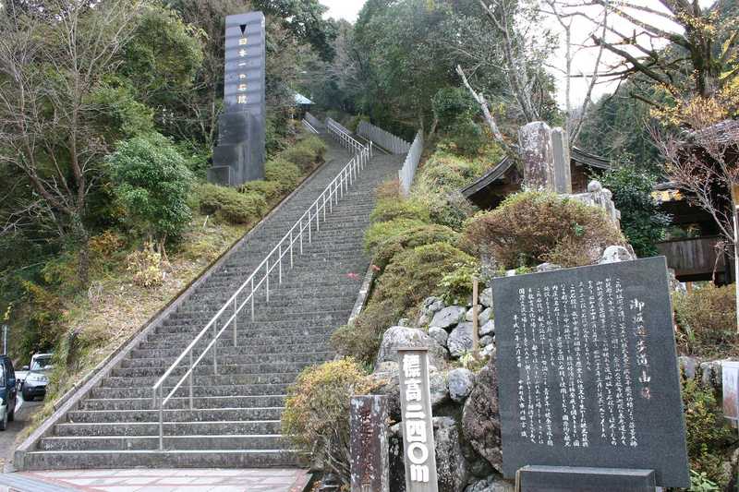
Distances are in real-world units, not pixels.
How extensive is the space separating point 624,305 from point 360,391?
2.68 m

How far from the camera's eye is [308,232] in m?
17.3

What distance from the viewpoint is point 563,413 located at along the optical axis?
17.8 feet

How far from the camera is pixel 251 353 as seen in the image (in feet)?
36.3

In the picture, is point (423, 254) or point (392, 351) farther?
point (423, 254)

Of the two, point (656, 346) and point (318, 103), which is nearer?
point (656, 346)

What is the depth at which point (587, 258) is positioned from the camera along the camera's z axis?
26.9 ft

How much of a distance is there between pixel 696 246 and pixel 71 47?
15.7 meters

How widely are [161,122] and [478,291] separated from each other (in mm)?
17748

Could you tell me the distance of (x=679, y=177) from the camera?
35.0 feet

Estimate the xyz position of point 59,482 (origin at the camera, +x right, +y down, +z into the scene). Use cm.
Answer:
(-377, 287, 770)

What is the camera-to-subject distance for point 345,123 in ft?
127

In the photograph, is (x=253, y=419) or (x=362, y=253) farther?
(x=362, y=253)

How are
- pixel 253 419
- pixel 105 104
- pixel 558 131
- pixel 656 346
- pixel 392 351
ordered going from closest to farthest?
pixel 656 346 → pixel 392 351 → pixel 253 419 → pixel 558 131 → pixel 105 104

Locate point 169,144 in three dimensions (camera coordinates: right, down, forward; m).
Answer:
(-5.79, -2.94, 18.36)

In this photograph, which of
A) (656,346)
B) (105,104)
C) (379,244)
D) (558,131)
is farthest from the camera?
(105,104)

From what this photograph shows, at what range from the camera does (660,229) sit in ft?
41.9

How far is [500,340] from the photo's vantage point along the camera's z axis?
233 inches

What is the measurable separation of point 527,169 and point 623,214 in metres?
3.33

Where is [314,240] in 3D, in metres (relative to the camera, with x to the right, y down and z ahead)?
(-1.44, -0.15, 16.61)

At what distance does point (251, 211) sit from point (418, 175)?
20.6 feet

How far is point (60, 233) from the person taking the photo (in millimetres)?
16266

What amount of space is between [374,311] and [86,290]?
788cm
